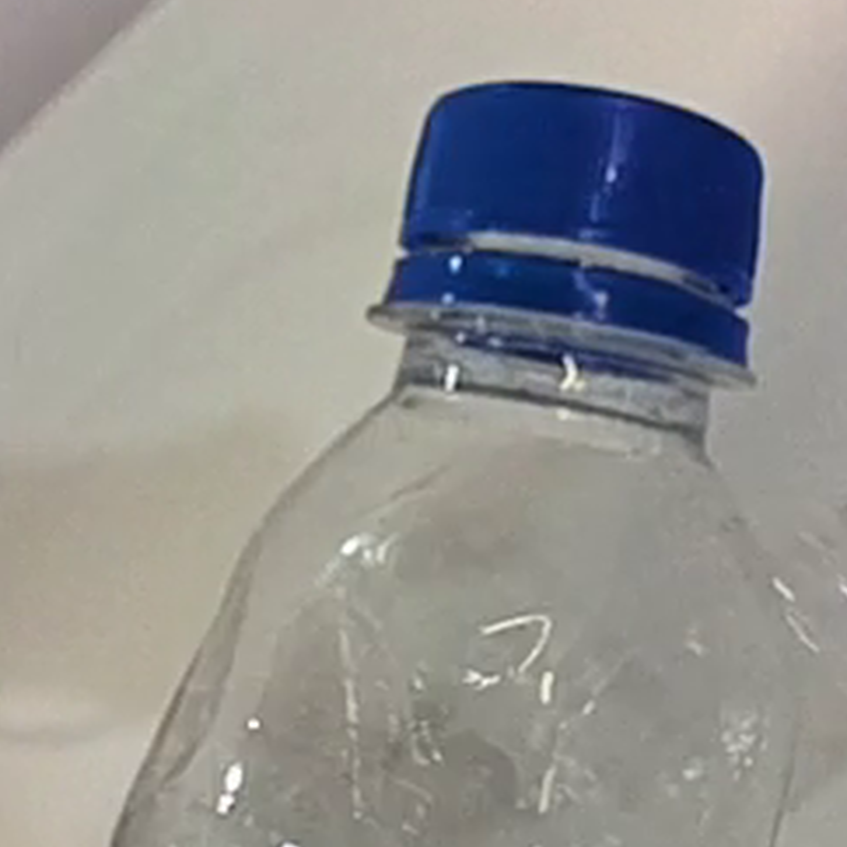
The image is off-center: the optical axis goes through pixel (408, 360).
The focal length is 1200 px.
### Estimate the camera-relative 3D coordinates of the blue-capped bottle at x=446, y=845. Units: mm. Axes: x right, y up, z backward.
(3, -32, -75)

